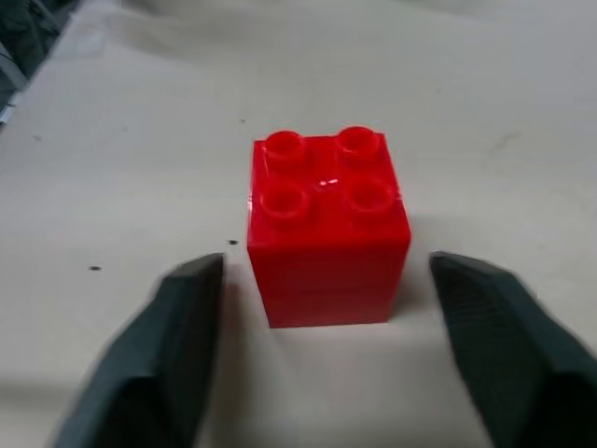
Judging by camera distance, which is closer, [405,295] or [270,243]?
[270,243]

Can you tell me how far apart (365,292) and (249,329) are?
1.25 inches

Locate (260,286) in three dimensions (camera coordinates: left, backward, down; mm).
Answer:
(7, -79, 14)

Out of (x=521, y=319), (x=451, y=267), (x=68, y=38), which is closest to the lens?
(x=521, y=319)

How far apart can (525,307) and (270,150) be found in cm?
6.0

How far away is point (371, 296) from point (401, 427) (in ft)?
0.091

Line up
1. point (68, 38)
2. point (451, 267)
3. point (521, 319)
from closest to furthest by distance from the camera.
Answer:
point (521, 319) → point (451, 267) → point (68, 38)

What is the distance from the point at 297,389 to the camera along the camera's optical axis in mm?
84

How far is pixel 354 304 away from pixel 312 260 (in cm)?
1.9

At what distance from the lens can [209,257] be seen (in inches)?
3.90

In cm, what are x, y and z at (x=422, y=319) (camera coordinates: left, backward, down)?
(-3.2, -9.2, 2.4)

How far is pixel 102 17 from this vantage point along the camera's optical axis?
0.216 m

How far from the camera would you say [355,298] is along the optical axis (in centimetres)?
8.3

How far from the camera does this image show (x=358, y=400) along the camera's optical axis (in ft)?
0.269

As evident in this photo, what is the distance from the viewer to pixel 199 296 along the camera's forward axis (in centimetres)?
8.1

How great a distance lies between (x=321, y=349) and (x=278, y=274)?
0.085 ft

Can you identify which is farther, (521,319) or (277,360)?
(277,360)

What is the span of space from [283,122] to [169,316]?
0.305 ft

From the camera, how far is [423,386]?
0.082 m

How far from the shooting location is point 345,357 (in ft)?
0.289

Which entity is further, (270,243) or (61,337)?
(61,337)

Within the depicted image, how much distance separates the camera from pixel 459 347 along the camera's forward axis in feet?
0.273

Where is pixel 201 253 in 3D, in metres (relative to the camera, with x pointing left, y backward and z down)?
(0.027, -0.106, 0.009)
